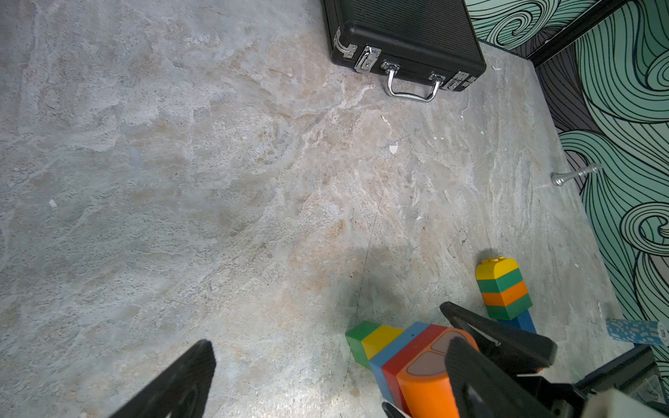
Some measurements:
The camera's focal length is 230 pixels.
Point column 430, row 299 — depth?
About 33.8 centimetres.
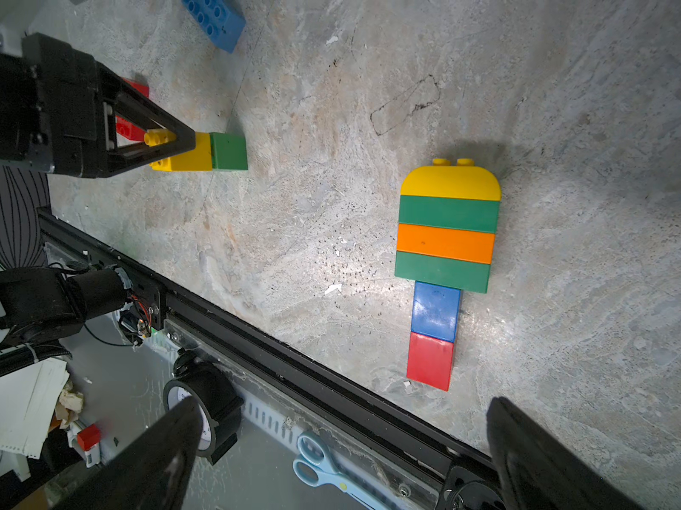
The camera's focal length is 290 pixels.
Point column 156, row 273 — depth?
About 42.4 centimetres.
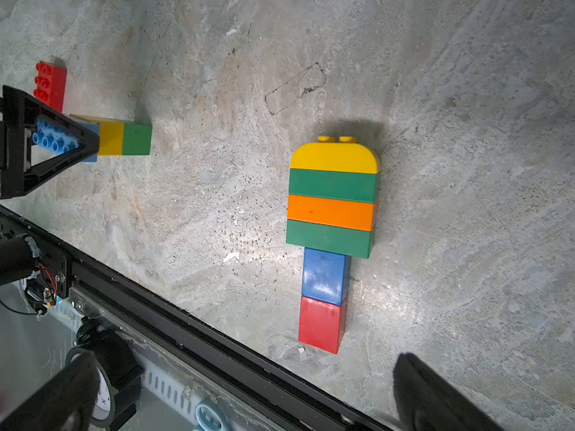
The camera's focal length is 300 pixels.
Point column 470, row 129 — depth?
About 22.2 centimetres.
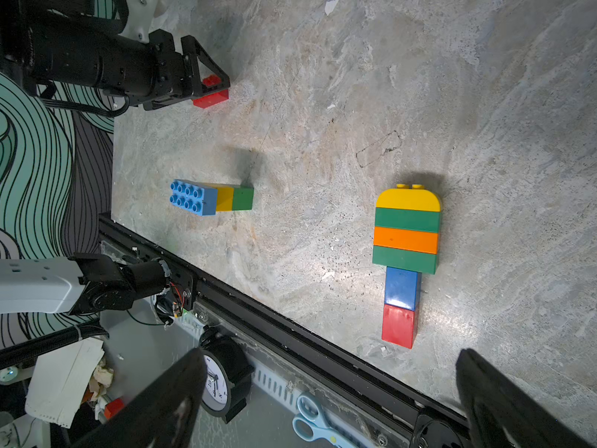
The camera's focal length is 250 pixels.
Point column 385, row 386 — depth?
About 30.3 centimetres.
